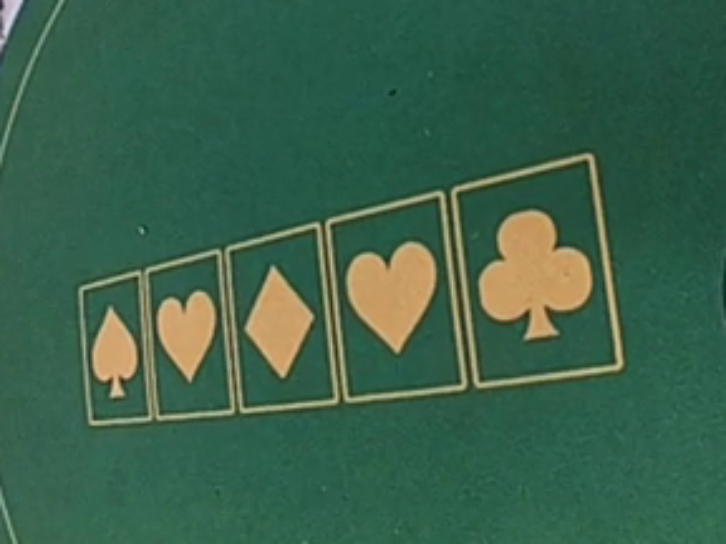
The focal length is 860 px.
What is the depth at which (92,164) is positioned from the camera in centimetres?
34.4

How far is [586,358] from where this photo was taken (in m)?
0.21

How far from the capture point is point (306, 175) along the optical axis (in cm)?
26.9

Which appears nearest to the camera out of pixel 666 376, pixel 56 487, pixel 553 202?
pixel 666 376

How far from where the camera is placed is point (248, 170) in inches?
11.24

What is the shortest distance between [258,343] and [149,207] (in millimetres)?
77

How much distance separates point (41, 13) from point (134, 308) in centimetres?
16.6

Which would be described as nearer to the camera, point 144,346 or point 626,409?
point 626,409

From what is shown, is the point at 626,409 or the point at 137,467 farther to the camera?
the point at 137,467

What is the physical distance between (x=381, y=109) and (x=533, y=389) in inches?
3.71

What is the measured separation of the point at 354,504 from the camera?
252 millimetres

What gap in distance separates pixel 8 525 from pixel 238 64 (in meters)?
0.24

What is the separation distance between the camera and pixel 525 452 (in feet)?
0.71

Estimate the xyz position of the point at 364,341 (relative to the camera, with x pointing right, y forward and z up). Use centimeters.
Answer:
(0.0, 25.1, -2.0)

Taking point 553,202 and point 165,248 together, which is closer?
point 553,202

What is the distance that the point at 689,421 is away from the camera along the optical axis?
192 millimetres

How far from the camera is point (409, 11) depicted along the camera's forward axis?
24.8cm

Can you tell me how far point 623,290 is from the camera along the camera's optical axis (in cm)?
20.4

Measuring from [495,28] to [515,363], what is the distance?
92 mm

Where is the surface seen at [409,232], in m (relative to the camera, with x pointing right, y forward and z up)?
(0.013, 0.244, 0.011)

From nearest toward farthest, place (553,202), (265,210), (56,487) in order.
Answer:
(553,202), (265,210), (56,487)

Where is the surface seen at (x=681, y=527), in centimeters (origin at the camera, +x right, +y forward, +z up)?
(7.5, 19.1, -6.3)

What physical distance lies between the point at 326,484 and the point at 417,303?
0.212 ft
